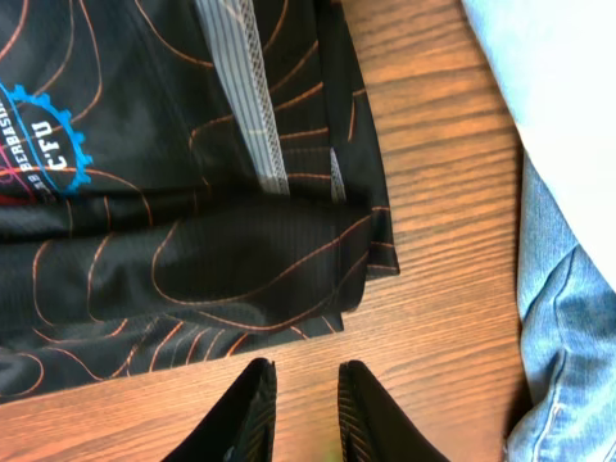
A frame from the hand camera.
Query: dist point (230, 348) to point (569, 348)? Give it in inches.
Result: 6.6in
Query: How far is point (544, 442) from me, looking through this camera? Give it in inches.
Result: 9.9in
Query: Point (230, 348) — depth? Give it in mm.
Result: 206mm
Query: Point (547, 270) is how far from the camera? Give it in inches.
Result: 7.1in
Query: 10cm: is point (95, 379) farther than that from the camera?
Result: yes
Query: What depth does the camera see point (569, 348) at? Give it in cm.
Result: 20.7cm
